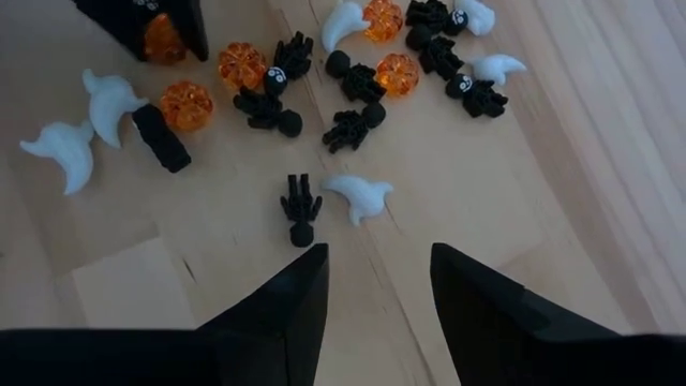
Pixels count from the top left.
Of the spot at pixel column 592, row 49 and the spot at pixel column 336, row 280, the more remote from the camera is the spot at pixel column 592, row 49.
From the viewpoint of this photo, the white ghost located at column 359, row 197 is 17 cm away.
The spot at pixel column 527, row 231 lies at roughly 20 cm from the camera.
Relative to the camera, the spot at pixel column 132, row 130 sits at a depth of 16 cm.
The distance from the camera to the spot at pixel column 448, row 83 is 20 cm.
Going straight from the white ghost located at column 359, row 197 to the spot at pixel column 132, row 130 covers 11 cm.
